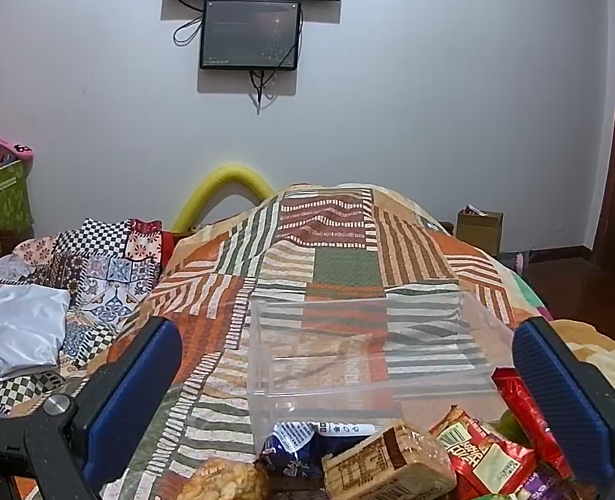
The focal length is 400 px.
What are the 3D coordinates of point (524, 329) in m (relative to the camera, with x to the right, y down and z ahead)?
(0.060, 0.024, 0.098)

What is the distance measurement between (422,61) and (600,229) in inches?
60.33

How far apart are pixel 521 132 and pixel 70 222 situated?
2.287 metres

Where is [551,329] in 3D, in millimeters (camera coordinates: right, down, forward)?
(65, 24, 92)

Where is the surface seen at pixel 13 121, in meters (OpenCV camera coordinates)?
(-1.394, -0.538, 1.416)

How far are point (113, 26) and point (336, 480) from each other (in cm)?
177.4

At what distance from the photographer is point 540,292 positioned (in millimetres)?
1787

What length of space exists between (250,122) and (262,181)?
0.849 feet

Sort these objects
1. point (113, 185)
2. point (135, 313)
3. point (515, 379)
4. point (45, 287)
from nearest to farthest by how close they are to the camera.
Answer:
point (515, 379) < point (135, 313) < point (45, 287) < point (113, 185)

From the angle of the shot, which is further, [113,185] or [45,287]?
[113,185]

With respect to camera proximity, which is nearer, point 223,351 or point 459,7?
point 223,351

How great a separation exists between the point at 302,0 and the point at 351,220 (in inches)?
46.12

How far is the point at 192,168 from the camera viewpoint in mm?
1643

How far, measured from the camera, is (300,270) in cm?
64.7

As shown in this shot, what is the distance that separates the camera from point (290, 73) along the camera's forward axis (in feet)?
5.084

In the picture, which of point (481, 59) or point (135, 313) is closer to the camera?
point (135, 313)

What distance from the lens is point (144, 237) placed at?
1067mm

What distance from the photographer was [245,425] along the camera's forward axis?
0.349 meters

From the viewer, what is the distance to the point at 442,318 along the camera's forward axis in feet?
1.754

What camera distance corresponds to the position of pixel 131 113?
4.961 feet

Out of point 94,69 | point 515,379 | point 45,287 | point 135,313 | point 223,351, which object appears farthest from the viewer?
point 94,69

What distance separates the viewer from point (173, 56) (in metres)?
1.451

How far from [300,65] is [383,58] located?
37.0 cm
